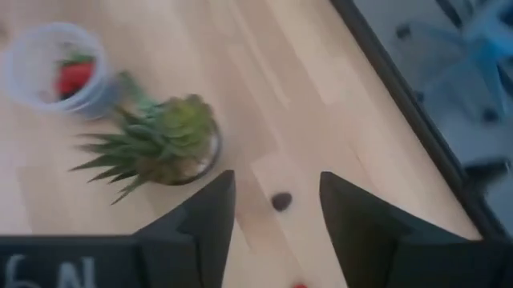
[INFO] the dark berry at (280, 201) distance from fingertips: 245 millimeters
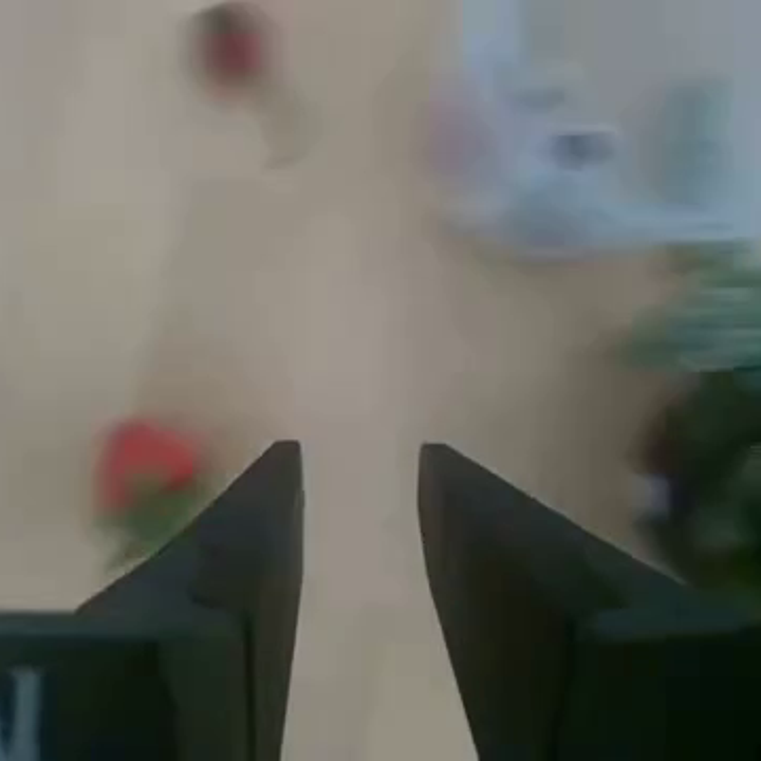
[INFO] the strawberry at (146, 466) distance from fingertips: 122 millimeters
